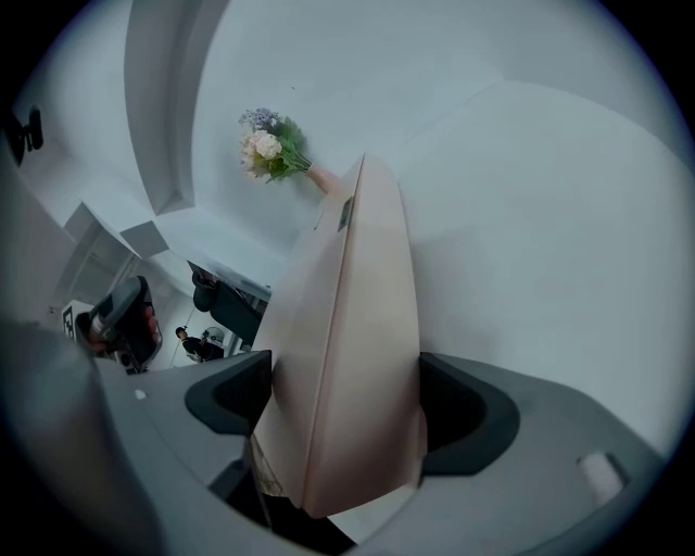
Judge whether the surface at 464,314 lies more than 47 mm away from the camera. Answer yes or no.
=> Yes
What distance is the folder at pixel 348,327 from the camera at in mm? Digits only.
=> 65
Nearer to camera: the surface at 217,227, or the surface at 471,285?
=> surface at 471,285
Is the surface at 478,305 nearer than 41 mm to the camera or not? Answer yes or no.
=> No
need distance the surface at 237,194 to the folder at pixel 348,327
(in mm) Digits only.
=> 773
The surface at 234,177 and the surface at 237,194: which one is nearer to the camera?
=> surface at 234,177
